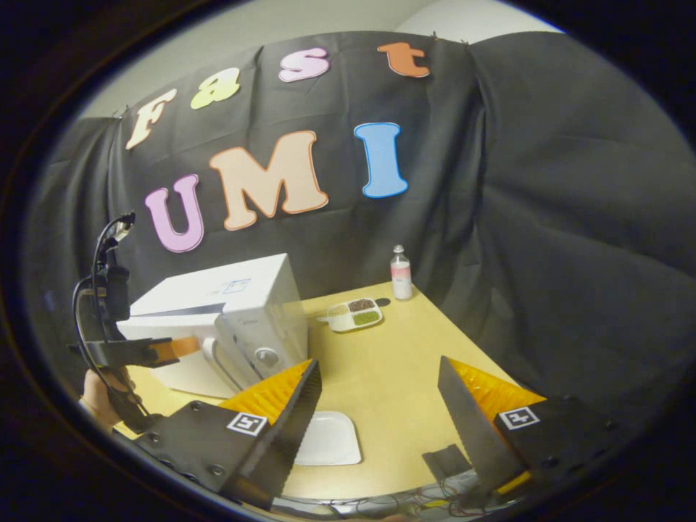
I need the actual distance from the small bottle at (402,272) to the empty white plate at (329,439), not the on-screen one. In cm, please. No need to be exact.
55 cm
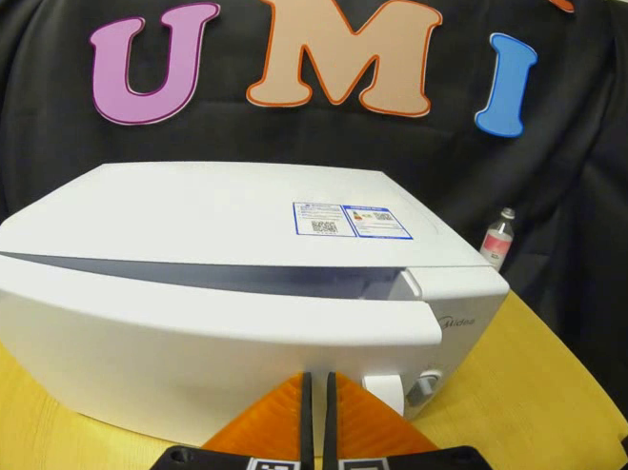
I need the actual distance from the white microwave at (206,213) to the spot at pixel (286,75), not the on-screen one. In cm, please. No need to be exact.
40 cm
